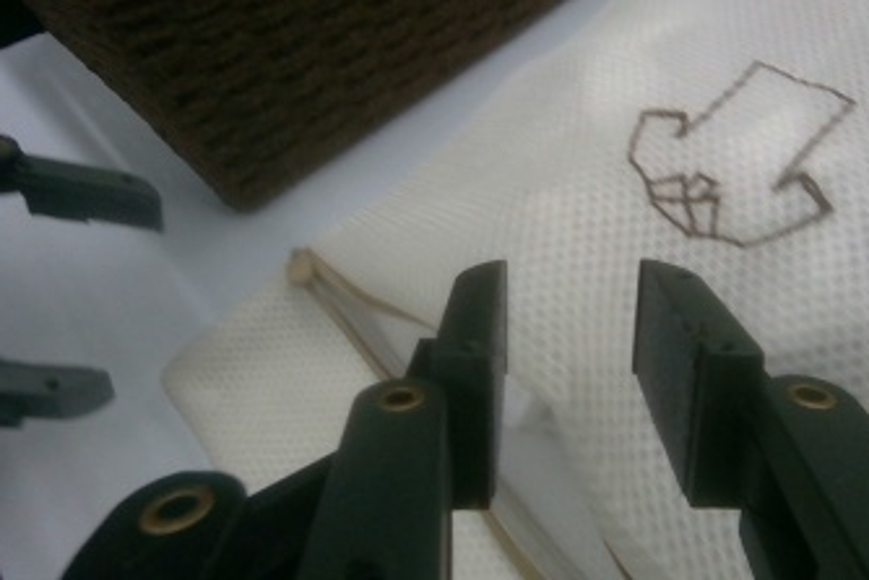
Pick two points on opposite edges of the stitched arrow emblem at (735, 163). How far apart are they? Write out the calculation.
Actual size ≈ 6.6 cm
Endpoints: (650, 202), (849, 113)
Apparent size = √((849 - 650)² + (202 - 113)²) = 218 px
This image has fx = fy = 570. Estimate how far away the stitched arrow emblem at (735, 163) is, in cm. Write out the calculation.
Depth = focal length × actual size / apparent size = 570 × 6.6 / 218 = 17.3 cm
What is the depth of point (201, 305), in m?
0.26
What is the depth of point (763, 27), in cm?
19.3
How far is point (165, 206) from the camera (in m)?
0.29
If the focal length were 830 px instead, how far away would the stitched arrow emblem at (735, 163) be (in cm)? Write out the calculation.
Depth = focal length × actual size / apparent size = 830 × 6.6 / 218 = 25.1 cm
